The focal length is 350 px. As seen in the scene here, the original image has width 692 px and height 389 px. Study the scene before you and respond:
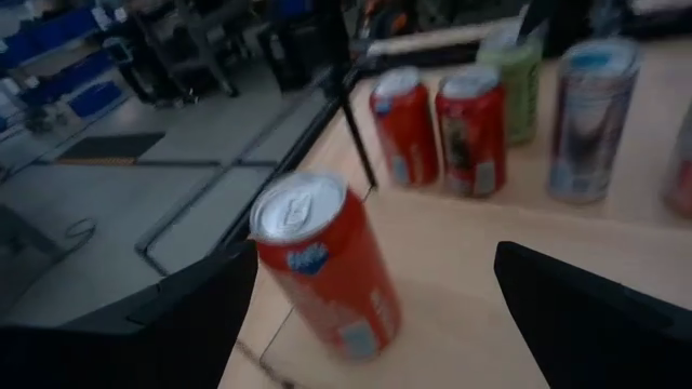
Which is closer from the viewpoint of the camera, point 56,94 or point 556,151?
point 556,151

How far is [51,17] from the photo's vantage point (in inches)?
143.17

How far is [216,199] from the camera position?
2.111m

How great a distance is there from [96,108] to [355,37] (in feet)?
12.500

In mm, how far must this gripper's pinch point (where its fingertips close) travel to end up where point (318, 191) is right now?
87

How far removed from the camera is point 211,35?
3468 mm

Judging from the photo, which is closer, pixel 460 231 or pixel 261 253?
pixel 261 253

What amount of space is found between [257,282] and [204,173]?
2214 millimetres

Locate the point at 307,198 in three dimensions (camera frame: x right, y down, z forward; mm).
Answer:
(-22, 0, 188)

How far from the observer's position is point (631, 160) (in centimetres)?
35.3

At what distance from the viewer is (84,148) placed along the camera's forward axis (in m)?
3.521

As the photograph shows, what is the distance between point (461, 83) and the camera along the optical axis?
0.321m

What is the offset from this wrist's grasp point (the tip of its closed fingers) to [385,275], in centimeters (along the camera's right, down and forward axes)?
(1.3, 2.9, 10.9)

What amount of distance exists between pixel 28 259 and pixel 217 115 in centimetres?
171.2

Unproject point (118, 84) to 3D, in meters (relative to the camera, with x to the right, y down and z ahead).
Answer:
(-2.879, -1.418, 4.340)

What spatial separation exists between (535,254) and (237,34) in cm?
406.8

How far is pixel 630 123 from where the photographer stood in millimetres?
392

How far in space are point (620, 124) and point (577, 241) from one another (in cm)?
10.4

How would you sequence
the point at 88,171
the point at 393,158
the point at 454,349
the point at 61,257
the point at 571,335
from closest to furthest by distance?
1. the point at 571,335
2. the point at 454,349
3. the point at 393,158
4. the point at 61,257
5. the point at 88,171

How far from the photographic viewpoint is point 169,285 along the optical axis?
0.073 m

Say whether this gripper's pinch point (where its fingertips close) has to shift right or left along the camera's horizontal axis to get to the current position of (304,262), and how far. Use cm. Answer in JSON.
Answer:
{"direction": "left", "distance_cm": 3.2}

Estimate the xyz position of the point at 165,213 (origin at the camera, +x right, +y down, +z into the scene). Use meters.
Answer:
(-1.132, 0.096, 2.163)

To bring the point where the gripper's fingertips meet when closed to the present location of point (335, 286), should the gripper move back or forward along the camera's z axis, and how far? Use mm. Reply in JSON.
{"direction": "forward", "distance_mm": 73}

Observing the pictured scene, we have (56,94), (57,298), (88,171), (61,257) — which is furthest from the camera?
(56,94)

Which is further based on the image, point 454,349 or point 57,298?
point 57,298

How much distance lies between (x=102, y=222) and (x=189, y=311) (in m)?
2.775

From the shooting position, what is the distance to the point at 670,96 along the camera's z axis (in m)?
0.405
